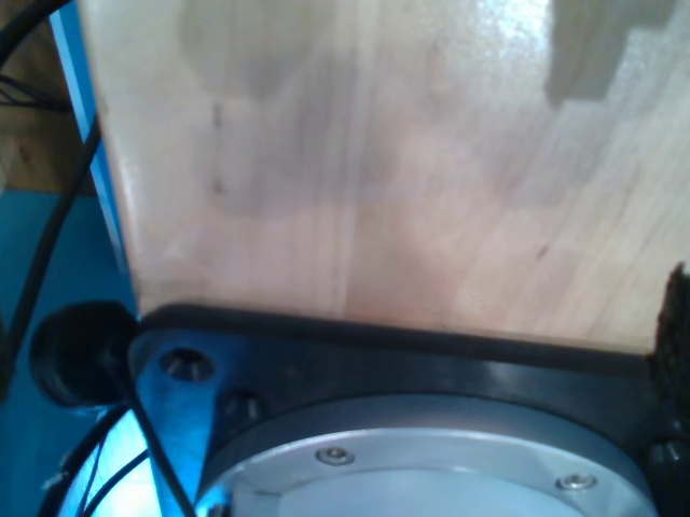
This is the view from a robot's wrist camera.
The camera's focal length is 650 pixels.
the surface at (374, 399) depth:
14 centimetres
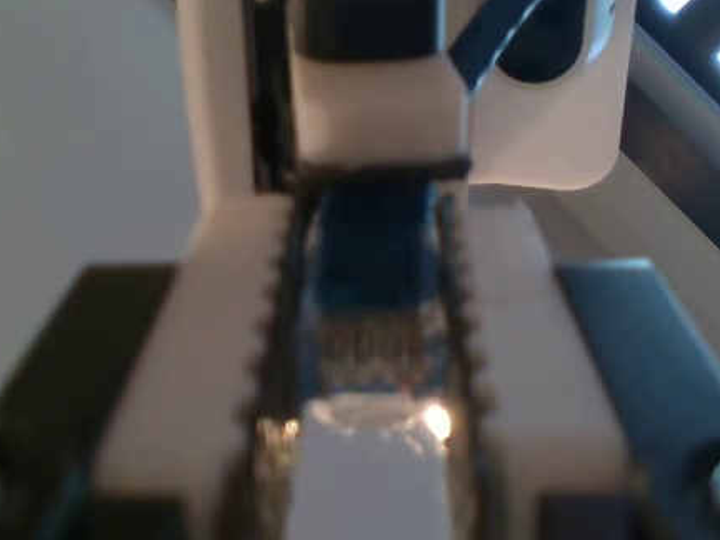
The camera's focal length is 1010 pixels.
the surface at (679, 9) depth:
271 centimetres
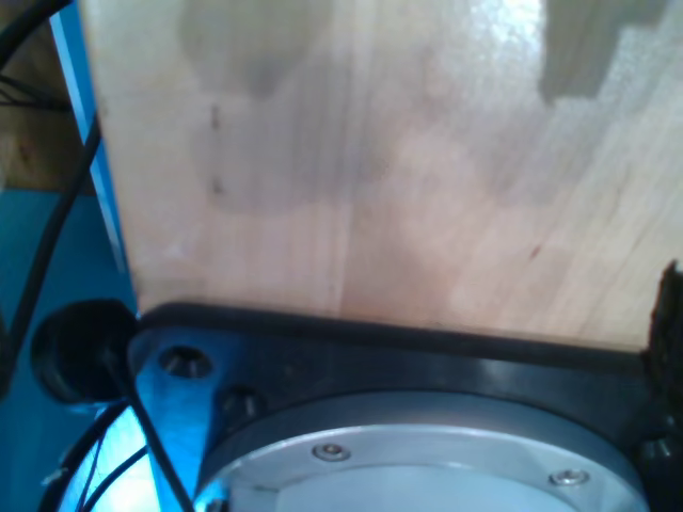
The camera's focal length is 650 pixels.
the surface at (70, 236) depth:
125 centimetres
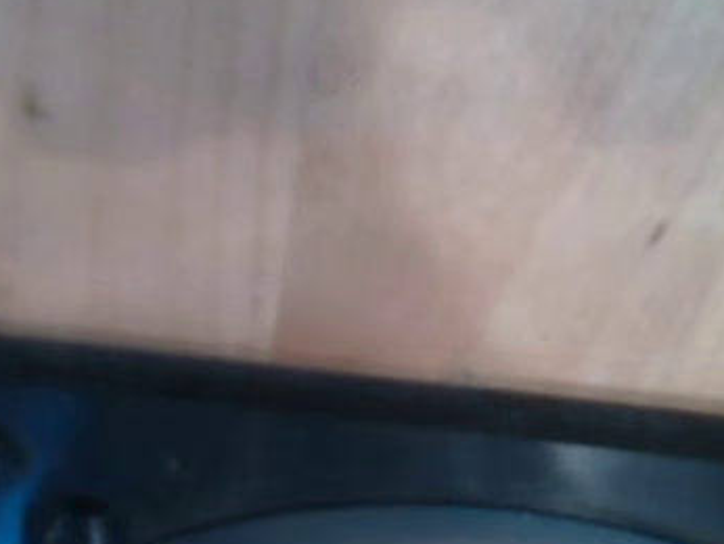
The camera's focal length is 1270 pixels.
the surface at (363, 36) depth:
11 centimetres
